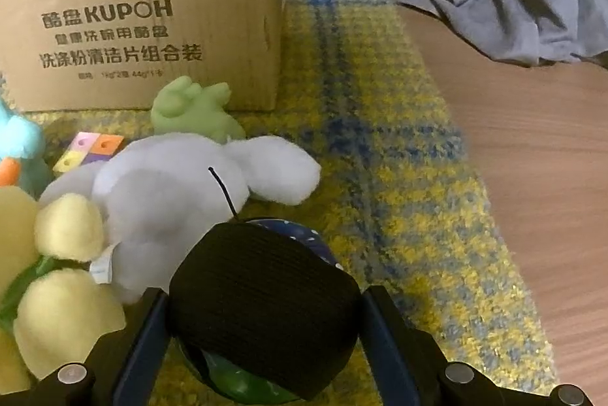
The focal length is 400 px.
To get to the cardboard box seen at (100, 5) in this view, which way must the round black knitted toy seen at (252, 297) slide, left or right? left
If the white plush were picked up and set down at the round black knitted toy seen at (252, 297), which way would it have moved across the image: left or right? right
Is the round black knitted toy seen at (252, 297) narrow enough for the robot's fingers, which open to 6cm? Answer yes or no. Yes.
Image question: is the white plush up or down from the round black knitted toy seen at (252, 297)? up
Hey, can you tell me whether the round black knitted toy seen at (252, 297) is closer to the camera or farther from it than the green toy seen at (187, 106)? closer
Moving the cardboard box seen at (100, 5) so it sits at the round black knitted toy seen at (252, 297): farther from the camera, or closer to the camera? closer
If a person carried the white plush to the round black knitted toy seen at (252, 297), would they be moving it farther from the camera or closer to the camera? closer
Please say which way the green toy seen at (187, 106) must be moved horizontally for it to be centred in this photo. right
